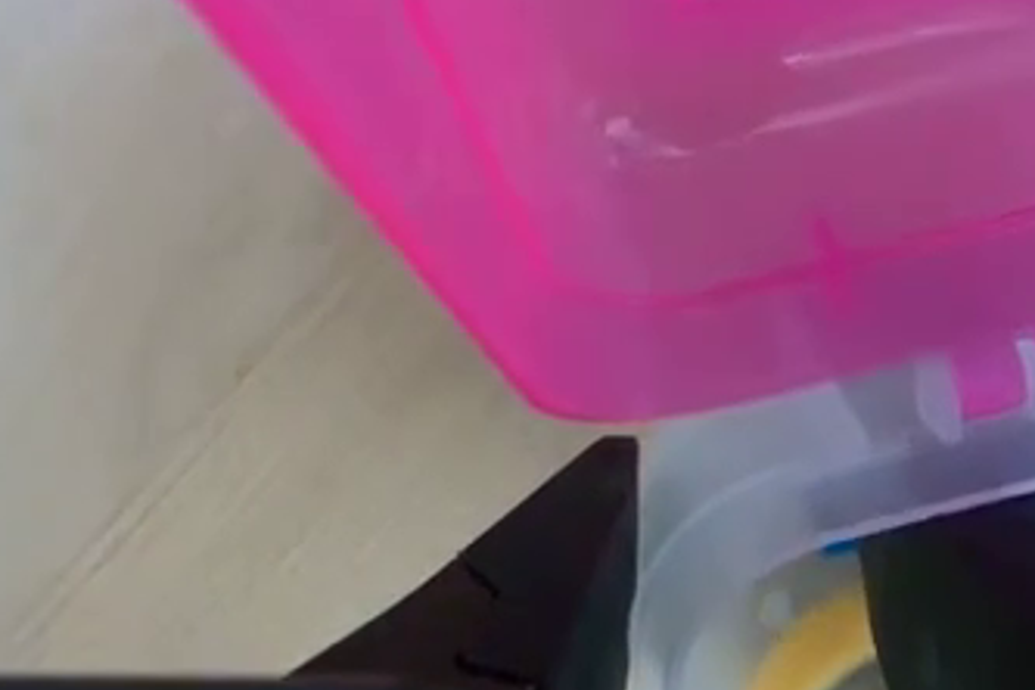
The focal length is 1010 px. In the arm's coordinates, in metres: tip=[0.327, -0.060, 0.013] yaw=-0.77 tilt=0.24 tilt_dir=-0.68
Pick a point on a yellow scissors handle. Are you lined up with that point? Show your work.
Yellow scissors handle: pixel (772, 688)
Where the gripper would land: (754, 494)
Offset right in the image ~ 0.001 m
Offset up in the image ~ -0.023 m
Image right, in the arm's axes = (cos(yaw), sin(yaw)) = (cos(-0.77), sin(-0.77)) = (0.718, -0.696)
Image up, in the arm's axes = (-sin(yaw), cos(yaw)) = (0.696, 0.718)
Move = offset right * image right + offset up * image up = 0.001 * (0.718, -0.696) + (-0.023) * (0.696, 0.718) = (-0.015, -0.017) m
New position = tip + move = (0.327, -0.060) + (-0.015, -0.017) = (0.312, -0.077) m
Length of the move = sqrt((-0.015)**2 + (-0.017)**2) = 0.023 m
Lined up (within 0.02 m)? 0.023 >= 0.02, so no
